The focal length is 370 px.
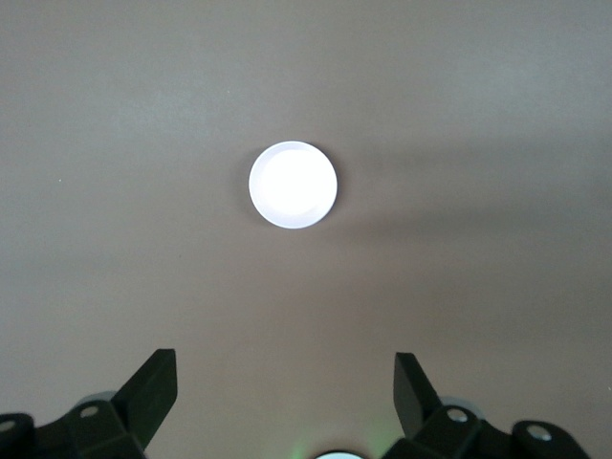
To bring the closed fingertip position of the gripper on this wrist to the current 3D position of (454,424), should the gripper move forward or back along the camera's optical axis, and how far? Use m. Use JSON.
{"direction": "back", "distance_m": 0.062}

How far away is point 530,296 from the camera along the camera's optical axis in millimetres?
591

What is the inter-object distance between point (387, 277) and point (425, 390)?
0.472m

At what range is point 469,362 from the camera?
24.53 inches

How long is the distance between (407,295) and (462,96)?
12.00 inches

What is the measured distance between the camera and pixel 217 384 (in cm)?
63.6

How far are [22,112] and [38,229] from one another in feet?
0.559

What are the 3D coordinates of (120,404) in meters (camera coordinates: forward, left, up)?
(0.116, 0.060, -0.054)

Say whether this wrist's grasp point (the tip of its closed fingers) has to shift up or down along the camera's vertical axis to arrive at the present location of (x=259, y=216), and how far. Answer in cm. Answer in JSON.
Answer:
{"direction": "up", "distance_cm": 8.8}

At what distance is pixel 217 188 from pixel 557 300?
1.851 feet

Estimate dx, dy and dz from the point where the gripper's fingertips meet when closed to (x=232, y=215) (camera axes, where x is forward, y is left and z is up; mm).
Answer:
(394, 104, 89)

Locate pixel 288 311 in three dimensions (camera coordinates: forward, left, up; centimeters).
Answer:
(59.9, 3.3, -12.5)

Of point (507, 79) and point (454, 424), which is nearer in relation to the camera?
point (454, 424)

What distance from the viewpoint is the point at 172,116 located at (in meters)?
0.520

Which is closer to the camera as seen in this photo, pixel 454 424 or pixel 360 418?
pixel 454 424

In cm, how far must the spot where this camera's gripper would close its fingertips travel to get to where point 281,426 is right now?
57.1

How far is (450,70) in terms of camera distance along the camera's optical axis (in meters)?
0.503

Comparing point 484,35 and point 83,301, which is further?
point 83,301

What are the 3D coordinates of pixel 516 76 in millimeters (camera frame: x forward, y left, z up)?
(505, -286, 215)

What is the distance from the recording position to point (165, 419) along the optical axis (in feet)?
2.159

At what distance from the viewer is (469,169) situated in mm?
539

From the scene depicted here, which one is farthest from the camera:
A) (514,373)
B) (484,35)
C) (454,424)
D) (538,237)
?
(514,373)

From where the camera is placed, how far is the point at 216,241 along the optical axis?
1.867ft

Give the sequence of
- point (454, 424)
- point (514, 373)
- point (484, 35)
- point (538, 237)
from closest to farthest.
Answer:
point (454, 424), point (484, 35), point (538, 237), point (514, 373)

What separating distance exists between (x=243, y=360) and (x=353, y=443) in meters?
0.257

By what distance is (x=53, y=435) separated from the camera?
0.103 metres

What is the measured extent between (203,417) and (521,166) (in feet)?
2.183
